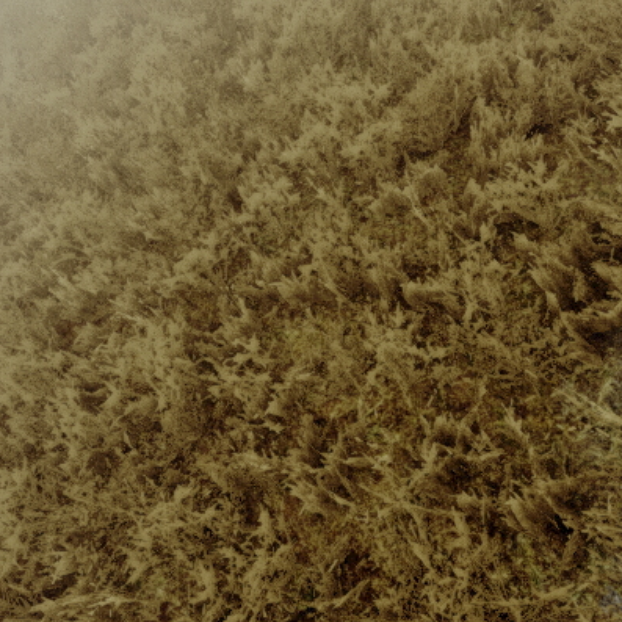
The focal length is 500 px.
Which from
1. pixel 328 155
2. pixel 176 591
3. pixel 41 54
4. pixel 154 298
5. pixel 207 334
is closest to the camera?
pixel 176 591

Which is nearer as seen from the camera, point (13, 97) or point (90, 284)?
point (90, 284)

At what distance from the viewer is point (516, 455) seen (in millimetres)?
2782

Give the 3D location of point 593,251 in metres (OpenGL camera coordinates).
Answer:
(1.60, 0.35, -2.93)

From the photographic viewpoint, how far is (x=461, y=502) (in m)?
2.62

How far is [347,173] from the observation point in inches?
162

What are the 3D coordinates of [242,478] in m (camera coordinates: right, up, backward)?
(-0.43, -1.01, -3.14)

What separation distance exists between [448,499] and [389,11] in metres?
4.24

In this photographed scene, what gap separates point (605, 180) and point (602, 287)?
2.56 ft

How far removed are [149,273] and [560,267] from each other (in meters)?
2.90

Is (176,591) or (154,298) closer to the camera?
(176,591)

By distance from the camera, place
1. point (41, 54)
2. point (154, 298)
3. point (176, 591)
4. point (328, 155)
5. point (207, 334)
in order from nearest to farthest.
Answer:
point (176, 591), point (207, 334), point (328, 155), point (154, 298), point (41, 54)

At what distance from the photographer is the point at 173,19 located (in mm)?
5692

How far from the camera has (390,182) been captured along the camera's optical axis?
3.70m

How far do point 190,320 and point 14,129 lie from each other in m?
3.73

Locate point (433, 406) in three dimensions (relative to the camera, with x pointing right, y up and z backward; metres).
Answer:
(0.71, -0.55, -3.06)

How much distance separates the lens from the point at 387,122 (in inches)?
139

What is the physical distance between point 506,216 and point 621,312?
992 mm

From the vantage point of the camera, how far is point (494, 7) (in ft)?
13.6

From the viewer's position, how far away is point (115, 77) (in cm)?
595

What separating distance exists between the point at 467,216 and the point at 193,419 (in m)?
2.32

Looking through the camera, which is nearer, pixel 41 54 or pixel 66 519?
pixel 66 519

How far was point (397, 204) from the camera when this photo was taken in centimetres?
379
